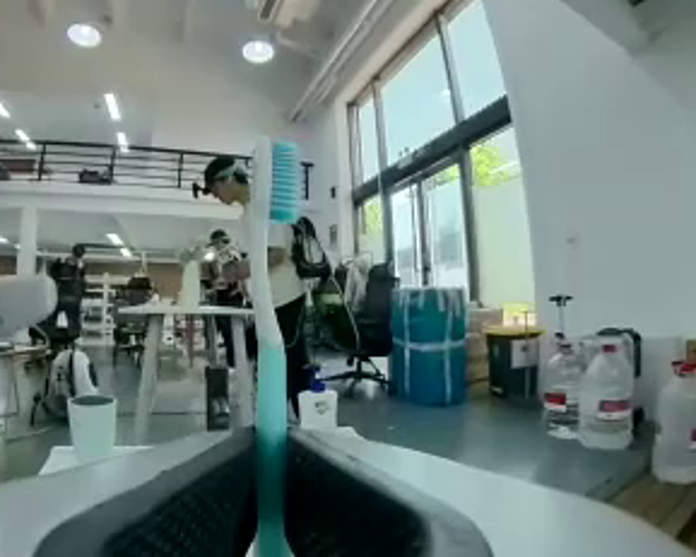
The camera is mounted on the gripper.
Along the camera's viewing axis, the spot at (27, 145) is 4.74 meters out.
The spot at (1, 162) is at a depth of 4.54 meters.
The spot at (437, 184) lies at roughly 4.38 meters from the camera.
